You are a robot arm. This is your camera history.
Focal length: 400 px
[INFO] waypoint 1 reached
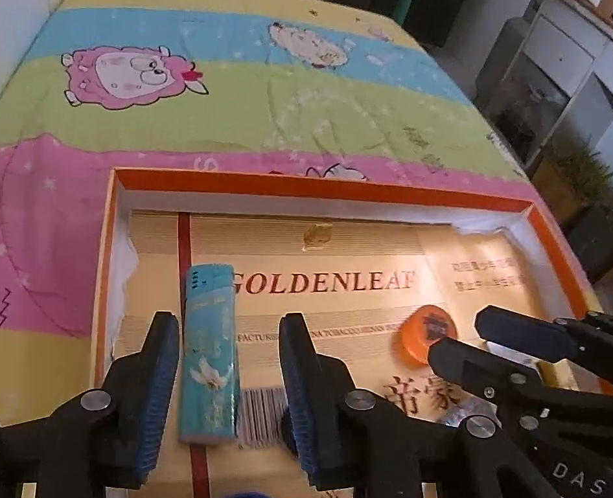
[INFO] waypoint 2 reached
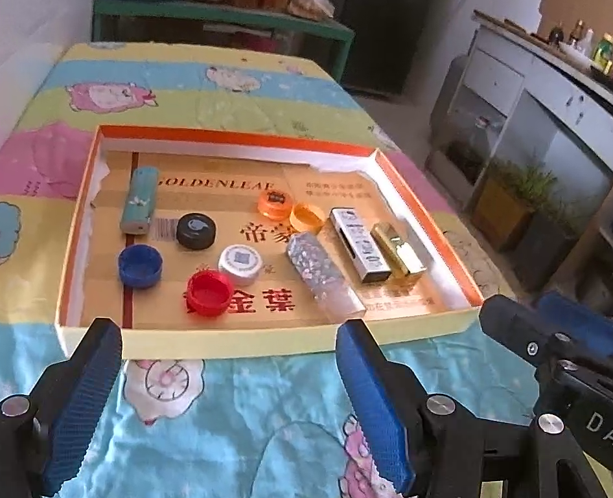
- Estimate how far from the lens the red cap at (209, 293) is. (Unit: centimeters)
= 26.2
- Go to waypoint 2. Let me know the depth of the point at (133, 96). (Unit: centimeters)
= 45.8
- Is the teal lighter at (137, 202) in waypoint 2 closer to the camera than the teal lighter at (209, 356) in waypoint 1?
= No
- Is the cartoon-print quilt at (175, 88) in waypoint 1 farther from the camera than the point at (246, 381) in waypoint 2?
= Yes
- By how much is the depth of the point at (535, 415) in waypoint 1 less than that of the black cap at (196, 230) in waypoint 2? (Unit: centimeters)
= 16.7
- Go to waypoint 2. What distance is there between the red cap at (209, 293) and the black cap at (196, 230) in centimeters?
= 5.1
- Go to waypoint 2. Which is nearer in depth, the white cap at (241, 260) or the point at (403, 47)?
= white cap at (241, 260)
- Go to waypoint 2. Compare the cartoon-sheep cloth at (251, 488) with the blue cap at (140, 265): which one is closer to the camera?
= cartoon-sheep cloth
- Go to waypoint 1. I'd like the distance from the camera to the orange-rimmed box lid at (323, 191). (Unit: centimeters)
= 21.9
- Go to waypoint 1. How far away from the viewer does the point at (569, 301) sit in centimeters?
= 24.8
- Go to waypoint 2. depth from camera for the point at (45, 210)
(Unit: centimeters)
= 27.0
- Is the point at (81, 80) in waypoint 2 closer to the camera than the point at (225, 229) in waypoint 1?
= No
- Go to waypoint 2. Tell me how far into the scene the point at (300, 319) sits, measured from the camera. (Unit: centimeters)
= 27.3
